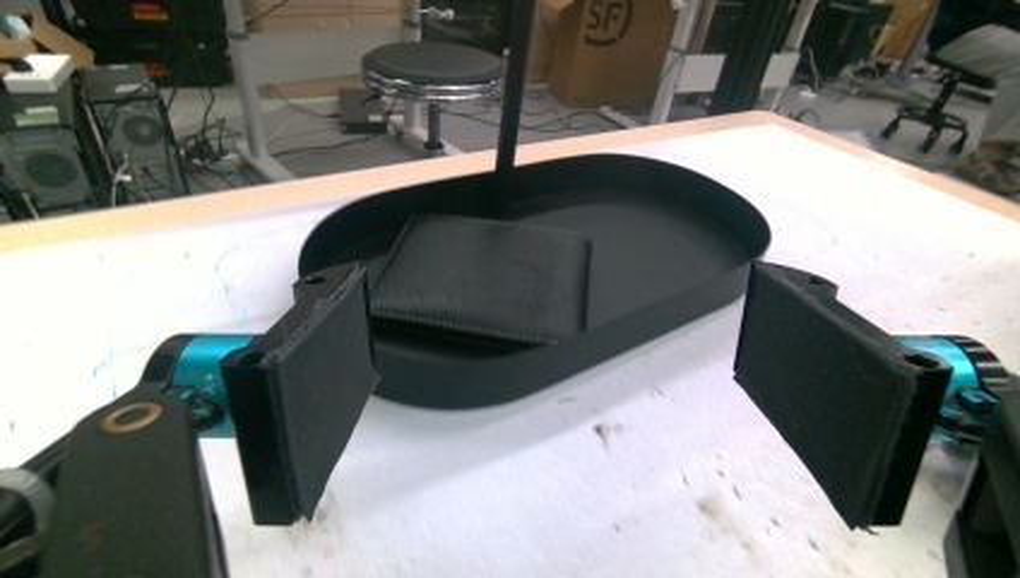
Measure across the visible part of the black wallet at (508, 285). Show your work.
Real span ≈ 11.1 cm
Edge pixels: (380, 271), (586, 294)
Apparent span = sqrt((586 - 380)^2 + (294 - 271)^2) = 207 px
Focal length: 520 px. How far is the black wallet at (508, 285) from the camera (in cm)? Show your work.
Distance from the camera = focal length * real span / apparent span = 520 * 11.1 / 207 = 27.9 cm
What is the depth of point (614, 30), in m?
2.366
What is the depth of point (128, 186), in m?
1.331
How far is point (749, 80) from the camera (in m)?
1.316
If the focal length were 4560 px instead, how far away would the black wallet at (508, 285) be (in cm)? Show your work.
Distance from the camera = focal length * real span / apparent span = 4560 * 11.1 / 207 = 244.5 cm
